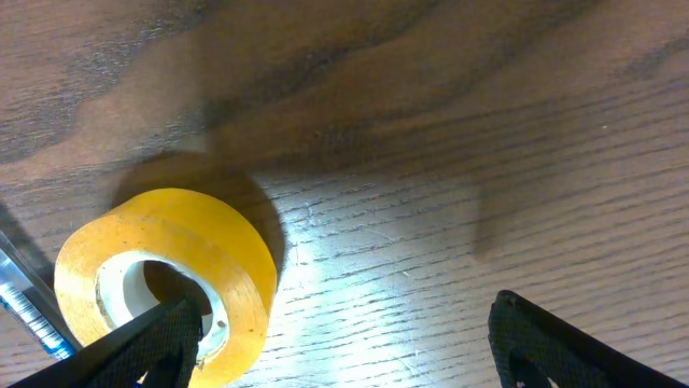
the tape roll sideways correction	0.038 metres left.
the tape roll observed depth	0.079 metres.
